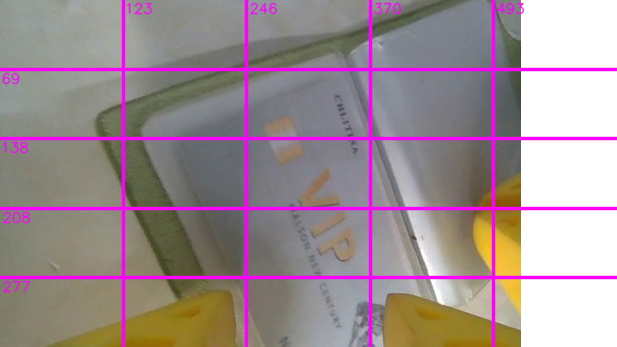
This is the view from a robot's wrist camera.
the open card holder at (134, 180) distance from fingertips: 2.2 inches.
